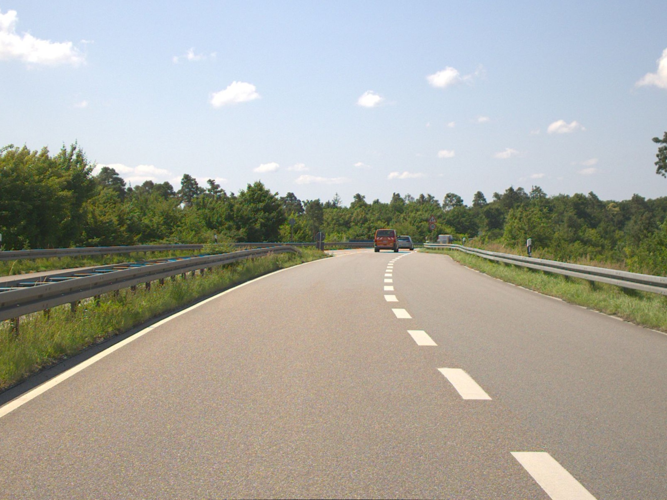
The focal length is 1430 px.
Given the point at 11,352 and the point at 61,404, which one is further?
the point at 11,352

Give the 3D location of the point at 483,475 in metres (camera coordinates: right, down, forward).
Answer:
(0.94, 1.40, 8.98)

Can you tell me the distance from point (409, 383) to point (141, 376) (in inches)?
110

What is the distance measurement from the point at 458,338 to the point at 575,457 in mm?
10495

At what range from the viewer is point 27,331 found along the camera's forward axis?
1660cm

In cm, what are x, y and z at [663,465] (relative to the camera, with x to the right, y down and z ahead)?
(219, 142, 950)

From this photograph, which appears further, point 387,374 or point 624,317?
point 624,317

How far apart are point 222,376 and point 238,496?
21.9 ft

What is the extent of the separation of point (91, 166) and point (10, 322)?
54.3 m

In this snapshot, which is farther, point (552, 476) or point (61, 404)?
point (61, 404)

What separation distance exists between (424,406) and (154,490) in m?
4.62

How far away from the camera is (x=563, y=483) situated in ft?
28.8

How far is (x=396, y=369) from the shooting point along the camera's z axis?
15.9 m

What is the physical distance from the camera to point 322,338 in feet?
65.7

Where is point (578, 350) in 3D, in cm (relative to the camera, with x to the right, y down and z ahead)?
(322, 131, 1880)

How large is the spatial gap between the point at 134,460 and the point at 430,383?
5516 millimetres

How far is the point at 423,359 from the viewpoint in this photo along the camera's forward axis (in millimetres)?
17060

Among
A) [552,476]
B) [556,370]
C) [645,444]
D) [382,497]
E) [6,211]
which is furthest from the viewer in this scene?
[6,211]

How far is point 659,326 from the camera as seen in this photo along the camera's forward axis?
76.1 ft

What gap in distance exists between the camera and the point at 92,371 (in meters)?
15.3

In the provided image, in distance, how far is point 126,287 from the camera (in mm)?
22179

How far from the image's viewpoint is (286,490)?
8.42 metres

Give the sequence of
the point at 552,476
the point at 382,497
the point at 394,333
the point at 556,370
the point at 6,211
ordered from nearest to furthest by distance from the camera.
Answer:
the point at 382,497 < the point at 552,476 < the point at 556,370 < the point at 394,333 < the point at 6,211
